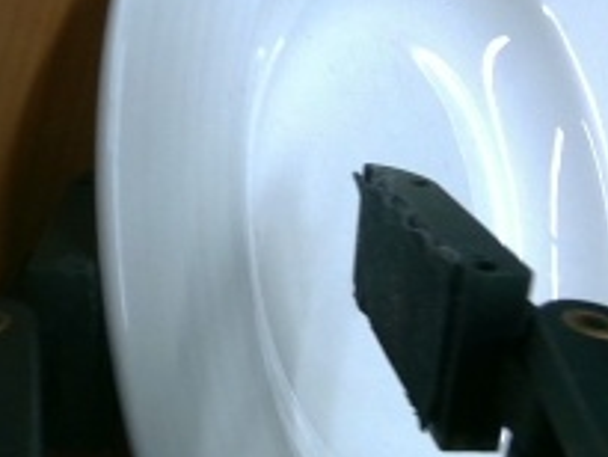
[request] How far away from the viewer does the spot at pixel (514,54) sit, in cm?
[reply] About 19.4 cm
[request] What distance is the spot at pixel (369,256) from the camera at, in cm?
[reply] About 9.5 cm
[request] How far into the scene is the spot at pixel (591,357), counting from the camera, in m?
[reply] About 0.069 m
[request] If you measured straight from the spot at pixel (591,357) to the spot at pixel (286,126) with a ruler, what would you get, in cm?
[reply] About 7.5 cm
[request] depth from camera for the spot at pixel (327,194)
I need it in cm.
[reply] About 14.3 cm
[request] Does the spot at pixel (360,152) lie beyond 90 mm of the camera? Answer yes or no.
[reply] Yes
